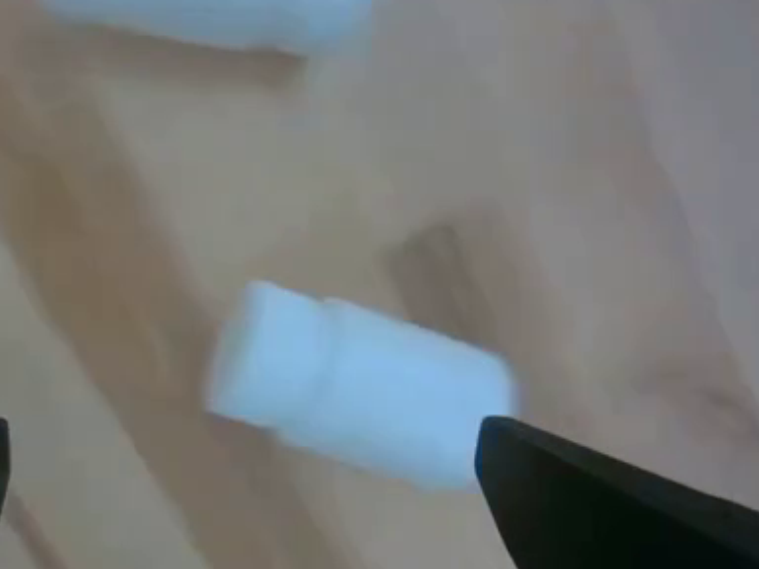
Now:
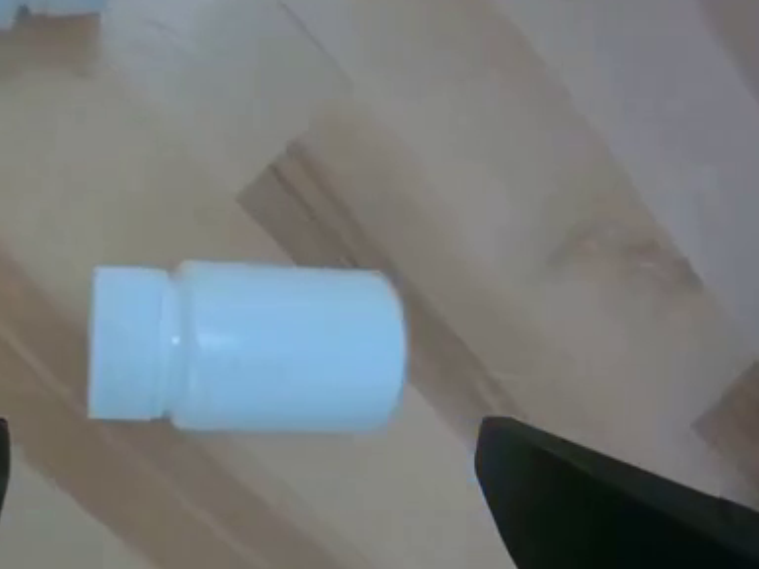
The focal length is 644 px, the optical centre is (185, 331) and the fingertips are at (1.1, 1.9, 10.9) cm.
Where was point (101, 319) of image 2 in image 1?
[257, 329]
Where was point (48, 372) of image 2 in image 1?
[172, 360]
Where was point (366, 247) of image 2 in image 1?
[479, 328]
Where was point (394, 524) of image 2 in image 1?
out of view
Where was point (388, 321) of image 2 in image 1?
[495, 402]
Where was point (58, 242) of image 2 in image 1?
[219, 248]
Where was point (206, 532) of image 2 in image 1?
[262, 542]
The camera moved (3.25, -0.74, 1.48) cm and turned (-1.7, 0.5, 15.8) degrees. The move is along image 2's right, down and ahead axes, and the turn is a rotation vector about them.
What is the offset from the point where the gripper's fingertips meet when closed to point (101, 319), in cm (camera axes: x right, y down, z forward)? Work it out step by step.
Match in image 1: (257, 329)
Lens distortion: small
Corrected for the turn = (257, 329) rotated by (1.7, -0.5, -15.8) degrees = (246, 291)
Shift in x = 246 - 101 = 145 px
Pixels from centre = 246 - 185 = 61 px
Depth = (focal length · move right - pixels from centre · move ahead) / shift = (644 · 3.25 - 61 · 1.48) / 145 = (2093 - 90.28) / 145 = 2002.72 / 145 = 13.8 cm
Right of the camera = (x - centre x) · depth / focal length = (101 - 185) · 13.8 / 644 = -1.8 cm
Down from the camera = (y - centre y) · depth / focal length = (319 - 331) · 13.8 / 644 = -0.3 cm
Offset = (right, down, depth) - fingertips = (-1.8, -0.3, 13.8) - (1.1, 1.9, 10.9) = (-2.9, -2.2, 2.9) cm
Between the fingers? no
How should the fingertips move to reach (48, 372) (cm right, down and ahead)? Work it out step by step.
Match in image 1: (172, 360)
Lens distortion: small
Corrected for the turn = (172, 360) rotated by (1.7, -0.5, -15.8) degrees = (172, 344)
Shift in x = 172 - 48 = 124 px
Pixels from centre = 172 - 185 = -13 px
Depth = (focal length · move right - pixels from centre · move ahead) / shift = (644 · 3.25 - (-13) · 1.48) / 124 = (2093 - (-19.24)) / 124 = 2112.24 / 124 = 17.0 cm
Right of the camera = (x - centre x) · depth / focal length = (48 - 185) · 17.0 / 644 = -3.6 cm
Down from the camera = (y - centre y) · depth / focal length = (372 - 331) · 17.0 / 644 = 1.1 cm
Offset = (right, down, depth) - fingertips = (-3.6, 1.1, 17.0) - (1.1, 1.9, 10.9) = (-4.7, -0.8, 6.1) cm
Between the fingers? no
